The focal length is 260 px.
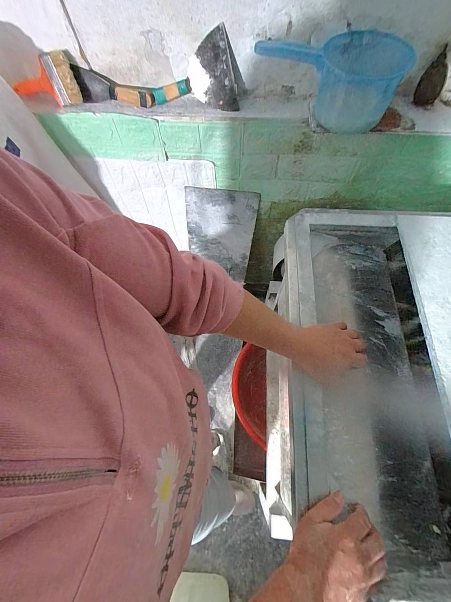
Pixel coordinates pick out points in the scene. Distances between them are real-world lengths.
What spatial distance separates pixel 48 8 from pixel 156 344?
26.98 inches

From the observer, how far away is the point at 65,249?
18.3 cm

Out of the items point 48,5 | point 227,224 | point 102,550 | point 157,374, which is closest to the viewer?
point 102,550

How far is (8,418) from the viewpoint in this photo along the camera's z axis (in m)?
0.146

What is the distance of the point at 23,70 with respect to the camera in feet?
1.908

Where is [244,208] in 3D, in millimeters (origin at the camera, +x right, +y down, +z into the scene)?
(60, -293, 831)

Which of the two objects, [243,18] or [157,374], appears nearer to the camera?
[157,374]

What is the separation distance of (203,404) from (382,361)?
0.363m

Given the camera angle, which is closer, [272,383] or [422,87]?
[422,87]

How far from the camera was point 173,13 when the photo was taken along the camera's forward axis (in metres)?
0.487

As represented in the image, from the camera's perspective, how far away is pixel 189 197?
0.826 metres

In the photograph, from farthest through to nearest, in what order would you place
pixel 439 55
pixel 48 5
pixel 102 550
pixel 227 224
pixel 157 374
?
pixel 227 224 → pixel 439 55 → pixel 48 5 → pixel 157 374 → pixel 102 550

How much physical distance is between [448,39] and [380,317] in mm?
562

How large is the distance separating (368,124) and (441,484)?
68.3 centimetres

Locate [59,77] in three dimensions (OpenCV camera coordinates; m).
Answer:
(-0.364, -0.488, 0.576)

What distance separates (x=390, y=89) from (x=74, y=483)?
730mm

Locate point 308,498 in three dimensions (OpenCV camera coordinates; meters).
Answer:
(0.115, 0.273, 0.365)

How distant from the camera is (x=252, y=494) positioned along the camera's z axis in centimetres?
110.2

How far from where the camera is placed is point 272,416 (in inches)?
34.47

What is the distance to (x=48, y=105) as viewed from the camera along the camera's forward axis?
63.0 centimetres

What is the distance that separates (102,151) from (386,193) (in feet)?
2.632

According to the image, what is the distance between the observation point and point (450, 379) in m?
0.429

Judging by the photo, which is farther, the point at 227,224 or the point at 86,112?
the point at 227,224
